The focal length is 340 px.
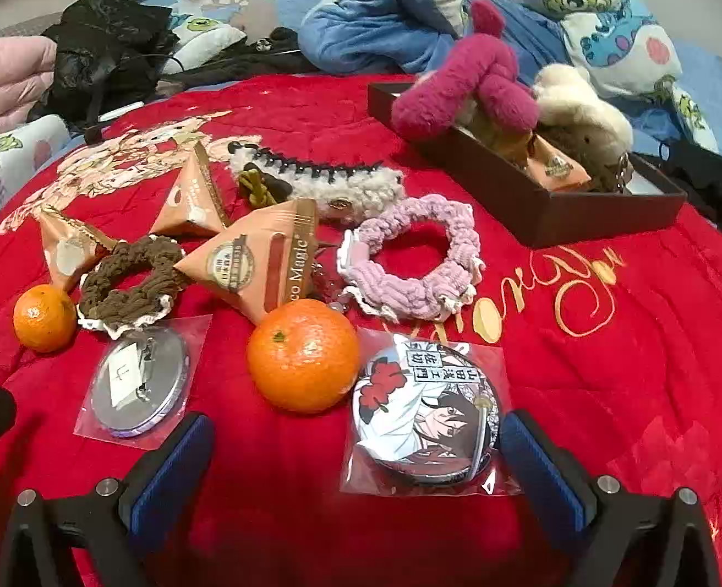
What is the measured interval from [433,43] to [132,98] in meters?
0.800

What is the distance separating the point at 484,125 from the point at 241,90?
0.501 m

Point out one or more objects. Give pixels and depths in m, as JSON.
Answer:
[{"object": "larger tangerine", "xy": [303, 354], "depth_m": 0.102}, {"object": "bagged picture badge", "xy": [427, 420], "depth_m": 0.106}, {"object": "dark box", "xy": [606, 217], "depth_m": 0.178}, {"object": "face-down badge", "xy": [138, 382], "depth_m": 0.112}, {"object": "pink scrunchie", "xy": [413, 266], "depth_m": 0.161}]

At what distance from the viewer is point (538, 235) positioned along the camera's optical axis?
172mm

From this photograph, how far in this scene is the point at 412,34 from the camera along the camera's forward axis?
652mm

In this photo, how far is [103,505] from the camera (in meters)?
0.048

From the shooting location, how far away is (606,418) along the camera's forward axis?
0.328ft

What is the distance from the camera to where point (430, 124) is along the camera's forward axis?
21.3 cm

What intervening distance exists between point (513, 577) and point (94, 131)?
67.0cm

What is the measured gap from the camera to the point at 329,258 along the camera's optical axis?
16.7 cm

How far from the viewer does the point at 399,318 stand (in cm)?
14.0

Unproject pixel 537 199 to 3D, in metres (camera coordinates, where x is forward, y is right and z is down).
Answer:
(0.163, 0.097, -0.053)

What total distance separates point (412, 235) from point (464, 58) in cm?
15.8

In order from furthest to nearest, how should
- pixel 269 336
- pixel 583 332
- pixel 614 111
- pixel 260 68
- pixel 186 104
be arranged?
pixel 260 68 > pixel 186 104 > pixel 614 111 > pixel 583 332 > pixel 269 336

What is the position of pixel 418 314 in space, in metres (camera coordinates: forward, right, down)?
(0.137, 0.024, 0.009)

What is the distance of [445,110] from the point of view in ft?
0.681

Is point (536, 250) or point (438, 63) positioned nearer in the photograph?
point (536, 250)

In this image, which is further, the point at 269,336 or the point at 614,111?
the point at 614,111
